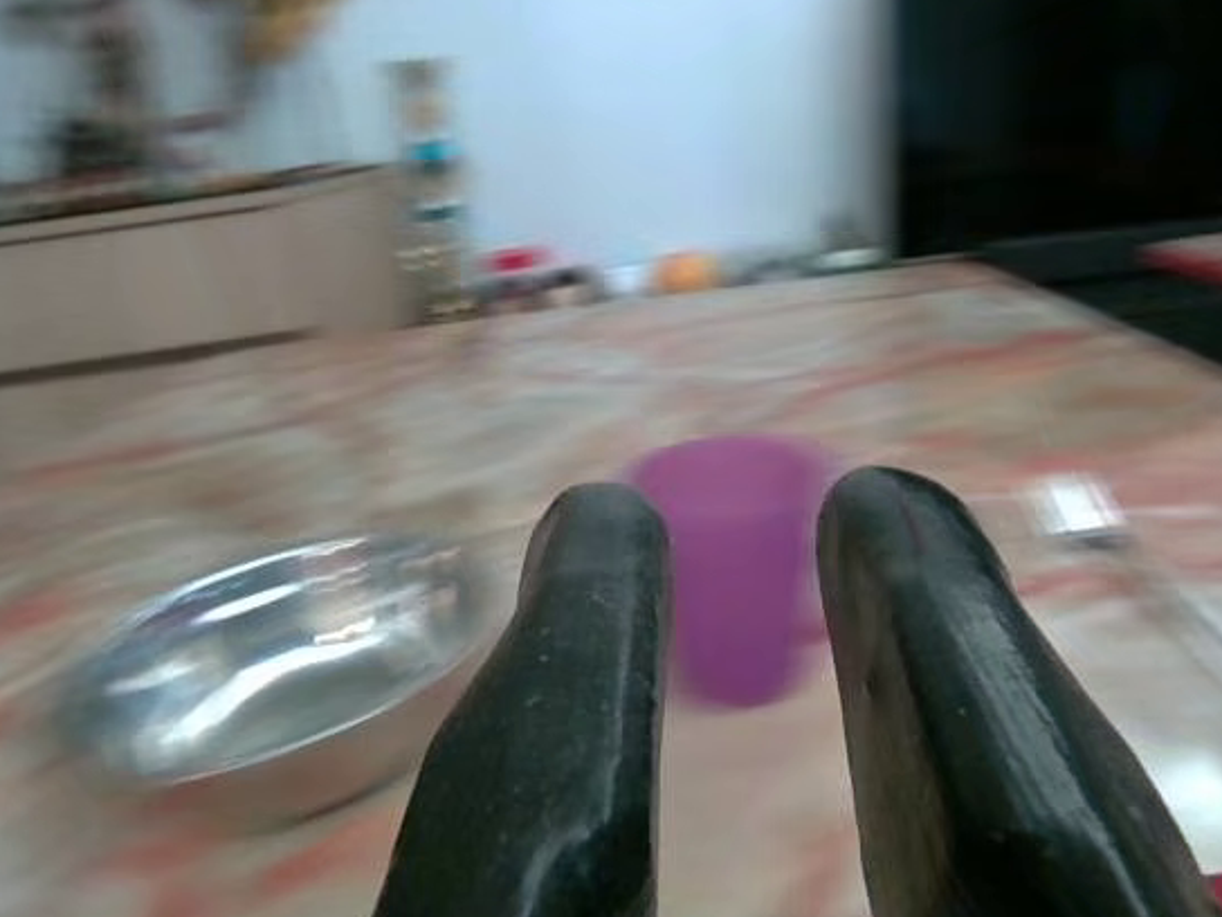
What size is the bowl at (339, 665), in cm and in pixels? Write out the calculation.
True span: about 12.5 cm
Opposite edges: (92, 759), (480, 612)
Apparent span = sqrt((480 - 92)^2 + (759 - 612)^2) = 415 px
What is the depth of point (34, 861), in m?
0.276
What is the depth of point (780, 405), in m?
0.634
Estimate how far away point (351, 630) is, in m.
0.333
